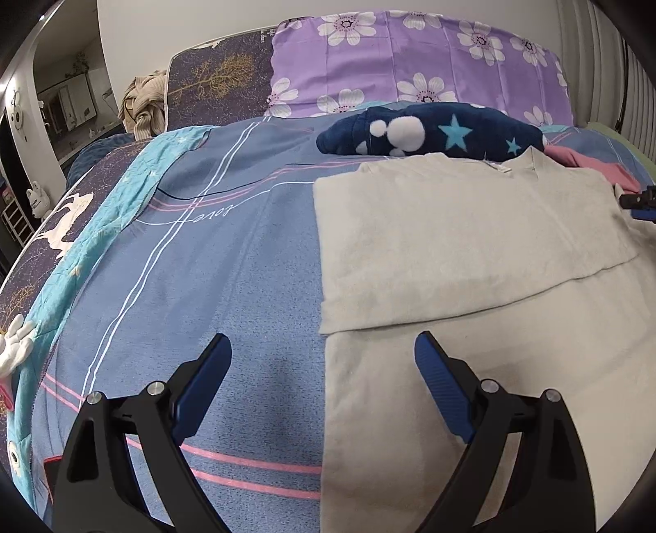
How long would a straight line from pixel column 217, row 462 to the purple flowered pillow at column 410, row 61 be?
1134 millimetres
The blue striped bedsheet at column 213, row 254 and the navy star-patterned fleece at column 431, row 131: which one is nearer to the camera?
the blue striped bedsheet
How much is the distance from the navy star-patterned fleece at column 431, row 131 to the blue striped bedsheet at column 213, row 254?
343 millimetres
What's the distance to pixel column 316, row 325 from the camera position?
150 millimetres
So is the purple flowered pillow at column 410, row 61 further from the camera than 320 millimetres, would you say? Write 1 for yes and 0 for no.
1
